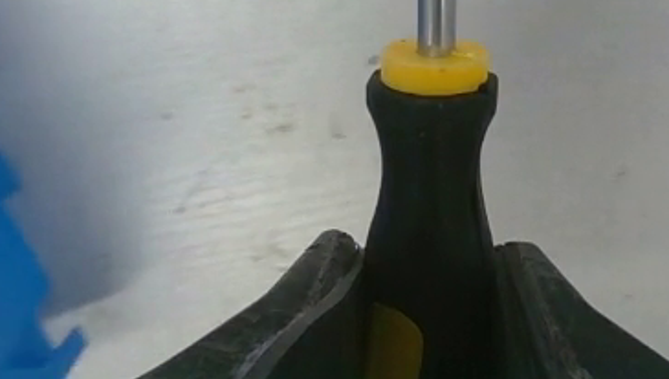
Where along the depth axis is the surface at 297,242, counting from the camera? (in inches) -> 12.3
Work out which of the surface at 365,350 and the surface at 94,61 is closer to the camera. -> surface at 365,350
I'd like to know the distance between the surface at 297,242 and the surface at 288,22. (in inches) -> 3.3
